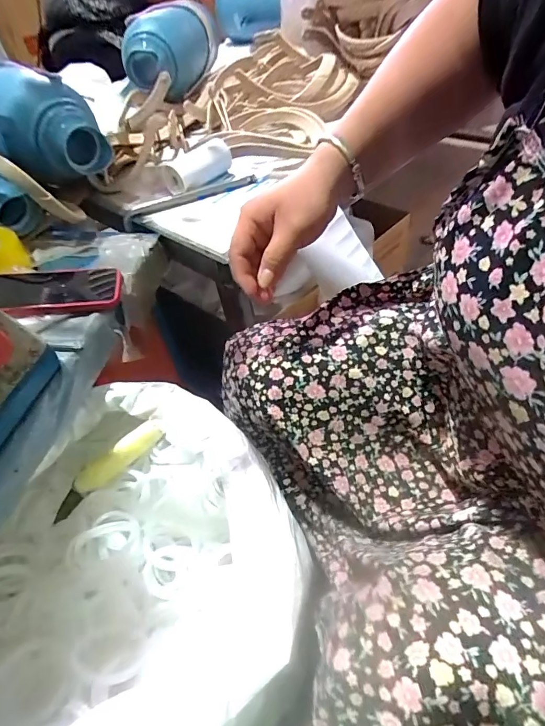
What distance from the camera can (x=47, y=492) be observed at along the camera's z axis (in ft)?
1.70

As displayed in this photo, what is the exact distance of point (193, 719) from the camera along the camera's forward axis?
12.30 inches

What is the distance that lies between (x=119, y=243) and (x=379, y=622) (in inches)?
22.64

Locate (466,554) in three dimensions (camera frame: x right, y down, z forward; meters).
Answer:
(0.137, 0.136, 0.292)

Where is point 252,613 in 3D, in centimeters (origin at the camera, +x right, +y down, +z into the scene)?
(-1.8, 22.0, 36.1)

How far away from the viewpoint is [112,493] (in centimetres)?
50.0

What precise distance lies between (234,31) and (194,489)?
115.1 cm

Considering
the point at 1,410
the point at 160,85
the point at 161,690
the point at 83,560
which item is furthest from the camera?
the point at 160,85

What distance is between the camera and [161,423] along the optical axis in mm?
528

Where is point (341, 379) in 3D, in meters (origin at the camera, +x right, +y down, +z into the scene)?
(0.070, 0.017, 0.415)

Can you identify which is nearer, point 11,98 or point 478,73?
point 478,73

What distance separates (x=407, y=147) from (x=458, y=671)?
0.40m

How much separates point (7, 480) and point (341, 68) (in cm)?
85.2

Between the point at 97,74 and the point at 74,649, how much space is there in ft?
4.00

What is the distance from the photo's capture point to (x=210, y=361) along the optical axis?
0.97 metres

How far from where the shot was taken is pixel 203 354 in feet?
3.20

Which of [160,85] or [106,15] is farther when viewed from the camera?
[106,15]

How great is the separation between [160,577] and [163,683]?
10.4 cm

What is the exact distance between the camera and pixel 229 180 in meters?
0.68

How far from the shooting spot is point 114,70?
1.12 meters

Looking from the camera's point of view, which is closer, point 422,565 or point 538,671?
point 538,671

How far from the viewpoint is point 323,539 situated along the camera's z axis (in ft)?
1.71

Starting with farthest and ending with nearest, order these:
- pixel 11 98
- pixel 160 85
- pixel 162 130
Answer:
pixel 162 130
pixel 160 85
pixel 11 98
